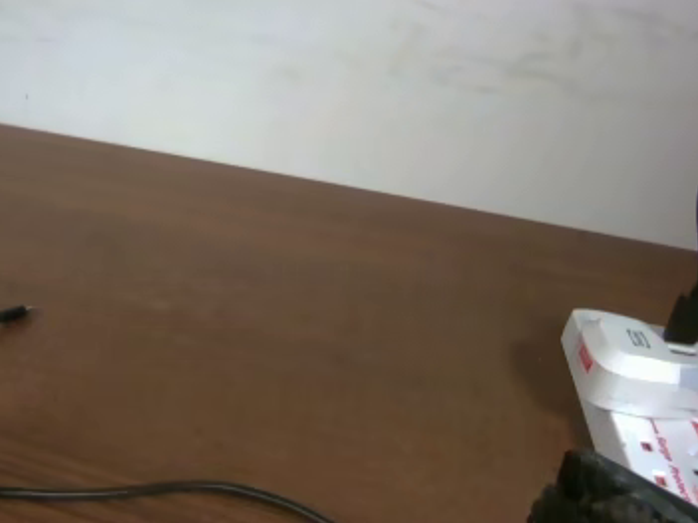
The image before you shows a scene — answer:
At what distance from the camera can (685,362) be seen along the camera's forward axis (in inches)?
14.16

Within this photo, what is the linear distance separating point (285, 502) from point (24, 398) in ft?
0.47

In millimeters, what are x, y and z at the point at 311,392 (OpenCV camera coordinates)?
(-22, 74, 369)

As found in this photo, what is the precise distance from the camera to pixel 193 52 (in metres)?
0.58

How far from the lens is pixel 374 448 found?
0.34m

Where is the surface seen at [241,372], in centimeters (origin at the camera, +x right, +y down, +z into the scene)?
(-6.2, 6.4, 37.0)

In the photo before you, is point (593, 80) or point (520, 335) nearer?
point (520, 335)

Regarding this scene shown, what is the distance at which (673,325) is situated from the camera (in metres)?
0.38

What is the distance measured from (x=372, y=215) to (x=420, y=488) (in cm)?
30.0

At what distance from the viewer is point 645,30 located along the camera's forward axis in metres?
0.56

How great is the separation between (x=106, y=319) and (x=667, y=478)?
311 mm

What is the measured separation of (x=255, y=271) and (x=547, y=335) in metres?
0.21

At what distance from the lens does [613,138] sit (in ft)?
1.97

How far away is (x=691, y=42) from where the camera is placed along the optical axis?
1.839ft

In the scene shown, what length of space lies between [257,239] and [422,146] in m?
0.19

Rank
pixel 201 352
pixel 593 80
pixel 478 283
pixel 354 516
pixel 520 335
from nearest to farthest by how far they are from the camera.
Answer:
1. pixel 354 516
2. pixel 201 352
3. pixel 520 335
4. pixel 478 283
5. pixel 593 80

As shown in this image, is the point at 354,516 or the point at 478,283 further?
the point at 478,283

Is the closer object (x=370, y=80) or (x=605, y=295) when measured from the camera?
(x=605, y=295)

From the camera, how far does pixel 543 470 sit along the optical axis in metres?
0.35

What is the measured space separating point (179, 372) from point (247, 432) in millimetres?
57

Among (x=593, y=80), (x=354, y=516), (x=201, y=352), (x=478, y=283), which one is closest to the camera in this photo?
(x=354, y=516)

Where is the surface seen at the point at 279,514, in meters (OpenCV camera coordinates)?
(-0.032, 0.114, 0.295)

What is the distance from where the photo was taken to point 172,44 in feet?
1.88
